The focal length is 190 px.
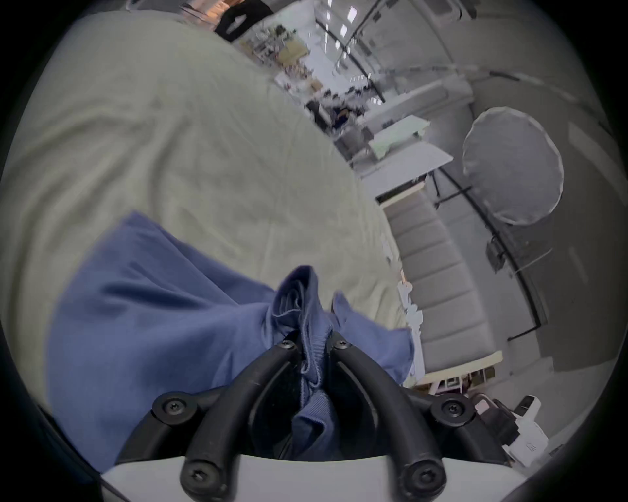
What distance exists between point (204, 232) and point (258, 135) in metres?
0.24

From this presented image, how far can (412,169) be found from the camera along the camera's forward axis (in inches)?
101.58

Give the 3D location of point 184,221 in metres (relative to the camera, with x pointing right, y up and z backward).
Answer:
(-0.108, 0.025, -0.130)

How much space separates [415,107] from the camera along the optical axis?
13.278ft

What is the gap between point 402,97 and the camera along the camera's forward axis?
3891 millimetres

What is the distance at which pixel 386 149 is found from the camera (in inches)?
130.01

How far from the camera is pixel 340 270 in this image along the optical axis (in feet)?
1.10

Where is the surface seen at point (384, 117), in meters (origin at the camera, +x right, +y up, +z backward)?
(2.151, 4.093, -4.458)

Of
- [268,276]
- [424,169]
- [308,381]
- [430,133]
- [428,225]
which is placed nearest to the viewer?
[308,381]

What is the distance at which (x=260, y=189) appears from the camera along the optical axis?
0.24 meters

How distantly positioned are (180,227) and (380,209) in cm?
122.3

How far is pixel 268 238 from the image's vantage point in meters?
0.21

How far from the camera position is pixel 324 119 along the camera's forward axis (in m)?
3.16

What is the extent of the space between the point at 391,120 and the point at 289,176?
6.23 m

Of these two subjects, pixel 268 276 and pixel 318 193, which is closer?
pixel 268 276

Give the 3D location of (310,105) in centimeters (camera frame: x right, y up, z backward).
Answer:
(-8.0, 294.7, -300.2)

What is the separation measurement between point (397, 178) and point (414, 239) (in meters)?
2.18

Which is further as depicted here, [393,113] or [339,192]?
[393,113]

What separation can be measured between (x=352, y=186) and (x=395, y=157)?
3.26 metres

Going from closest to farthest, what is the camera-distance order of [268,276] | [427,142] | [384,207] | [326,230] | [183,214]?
[183,214]
[268,276]
[326,230]
[384,207]
[427,142]

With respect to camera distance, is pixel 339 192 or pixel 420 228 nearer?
pixel 339 192

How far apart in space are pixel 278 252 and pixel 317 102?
4.14m

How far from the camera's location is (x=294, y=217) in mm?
278
